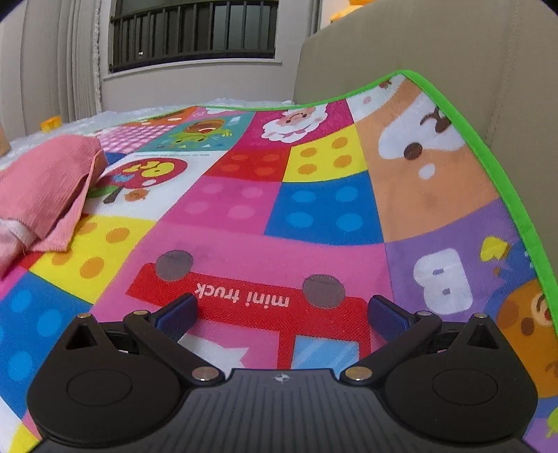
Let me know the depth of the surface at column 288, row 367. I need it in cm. 11.7 centimetres
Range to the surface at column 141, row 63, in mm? 1463 millimetres
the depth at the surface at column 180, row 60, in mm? 1524 millimetres
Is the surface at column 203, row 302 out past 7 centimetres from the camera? yes
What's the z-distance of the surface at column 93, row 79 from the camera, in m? 1.318 metres
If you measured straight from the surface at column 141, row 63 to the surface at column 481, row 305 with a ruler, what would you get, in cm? 227.8 centimetres
